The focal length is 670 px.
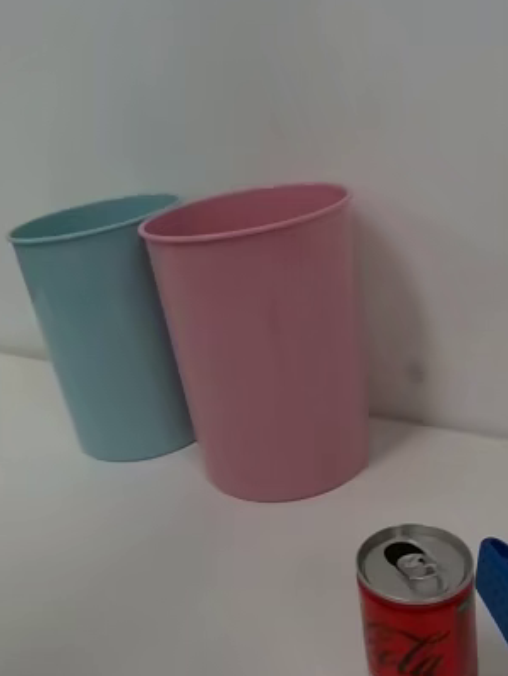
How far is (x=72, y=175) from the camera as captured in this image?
2.463 ft

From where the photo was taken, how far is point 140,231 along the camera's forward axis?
1.681ft

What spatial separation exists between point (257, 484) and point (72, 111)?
44.5cm

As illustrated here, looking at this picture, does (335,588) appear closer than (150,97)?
Yes

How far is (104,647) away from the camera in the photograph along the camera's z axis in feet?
1.353

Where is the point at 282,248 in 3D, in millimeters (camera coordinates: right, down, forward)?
(19, -60, 458)

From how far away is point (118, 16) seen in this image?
2.066 ft

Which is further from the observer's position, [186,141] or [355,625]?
[186,141]

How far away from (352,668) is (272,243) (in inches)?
10.56

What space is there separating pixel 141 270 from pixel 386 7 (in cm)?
27.3

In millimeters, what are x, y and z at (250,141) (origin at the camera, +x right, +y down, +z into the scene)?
(-4, -173, 602)

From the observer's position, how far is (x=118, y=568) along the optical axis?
0.485 m

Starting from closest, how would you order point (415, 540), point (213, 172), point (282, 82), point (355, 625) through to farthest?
point (415, 540) < point (355, 625) < point (282, 82) < point (213, 172)

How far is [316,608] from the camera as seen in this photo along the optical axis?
1.374 feet

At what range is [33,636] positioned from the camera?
43.1 cm

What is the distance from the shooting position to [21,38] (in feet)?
2.335

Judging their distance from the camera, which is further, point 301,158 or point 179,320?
point 301,158

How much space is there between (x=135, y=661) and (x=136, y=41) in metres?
0.530

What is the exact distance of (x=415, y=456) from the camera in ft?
1.863

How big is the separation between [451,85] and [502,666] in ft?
1.258

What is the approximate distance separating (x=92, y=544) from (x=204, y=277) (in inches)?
9.11

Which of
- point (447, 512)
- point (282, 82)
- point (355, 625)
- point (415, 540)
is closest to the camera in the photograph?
point (415, 540)

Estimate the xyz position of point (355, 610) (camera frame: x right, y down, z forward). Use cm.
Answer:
(6.4, 17.2, 41.3)
